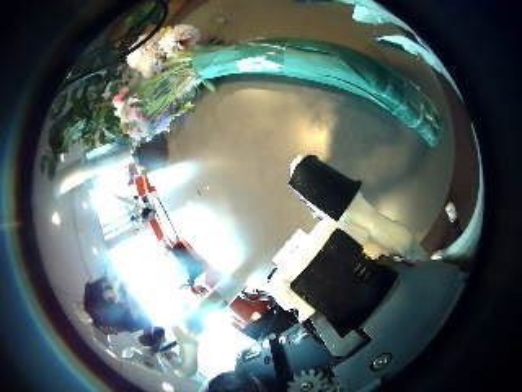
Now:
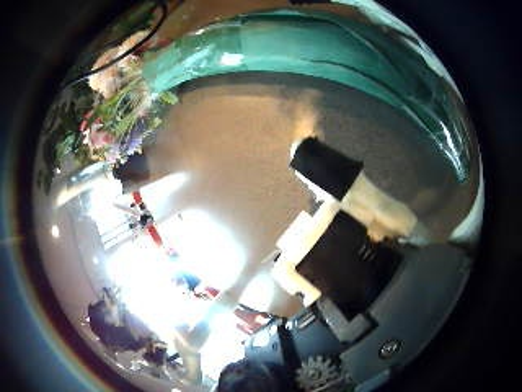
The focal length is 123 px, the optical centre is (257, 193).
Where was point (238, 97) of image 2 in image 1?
[266, 93]
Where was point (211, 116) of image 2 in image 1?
[242, 105]
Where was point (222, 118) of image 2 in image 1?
[252, 107]
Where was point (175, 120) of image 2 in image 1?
[203, 107]
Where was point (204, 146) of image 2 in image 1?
[234, 128]
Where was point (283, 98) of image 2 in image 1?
[298, 96]
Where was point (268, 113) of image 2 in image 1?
[288, 105]
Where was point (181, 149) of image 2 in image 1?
[210, 131]
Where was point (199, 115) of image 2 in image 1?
[232, 104]
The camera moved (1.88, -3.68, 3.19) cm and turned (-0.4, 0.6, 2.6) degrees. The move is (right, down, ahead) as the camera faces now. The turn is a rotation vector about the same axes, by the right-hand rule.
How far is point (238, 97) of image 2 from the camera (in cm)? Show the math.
Same point in image 1: (266, 93)
Lens distortion: too large to triangulate
Depth by eye ~ 8.0 cm
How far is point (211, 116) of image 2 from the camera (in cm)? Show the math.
Same point in image 1: (242, 105)
Lens distortion: too large to triangulate
Depth by eye ~ 10.0 cm
